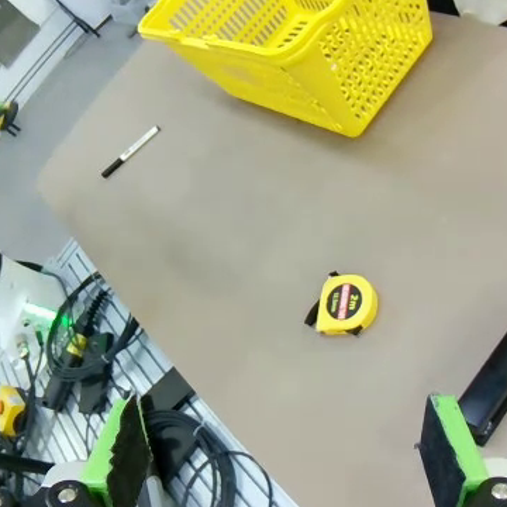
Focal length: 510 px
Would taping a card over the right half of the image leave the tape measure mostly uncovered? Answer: no
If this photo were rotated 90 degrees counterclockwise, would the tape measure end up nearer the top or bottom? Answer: top
